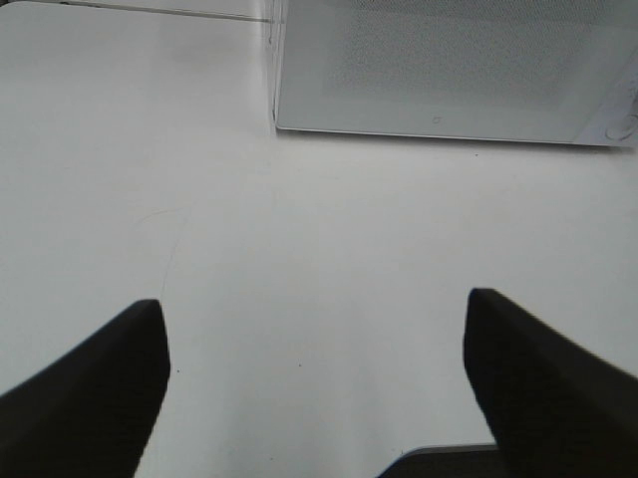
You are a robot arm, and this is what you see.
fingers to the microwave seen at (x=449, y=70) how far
Approx. 41.7 cm.

